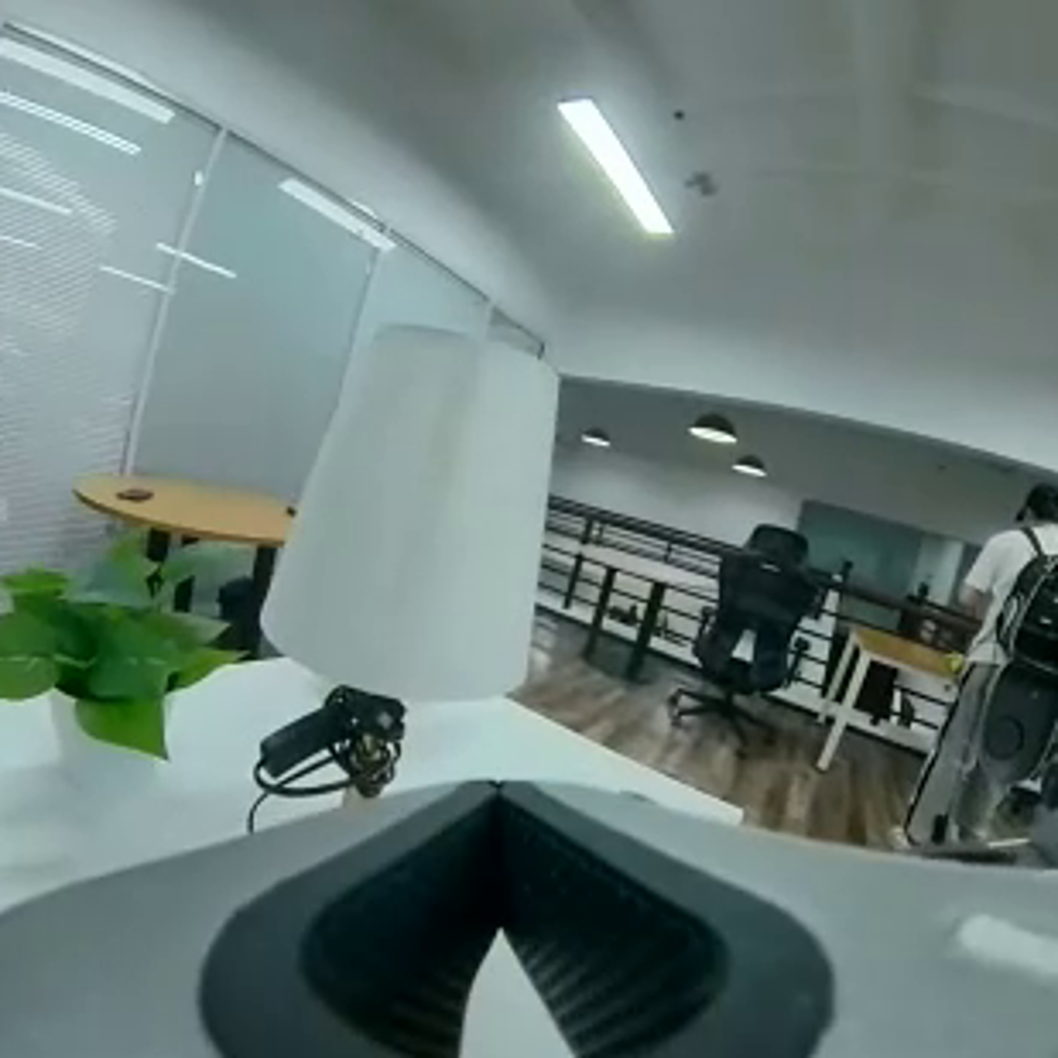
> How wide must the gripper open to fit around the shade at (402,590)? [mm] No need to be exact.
116
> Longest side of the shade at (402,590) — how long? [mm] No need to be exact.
164
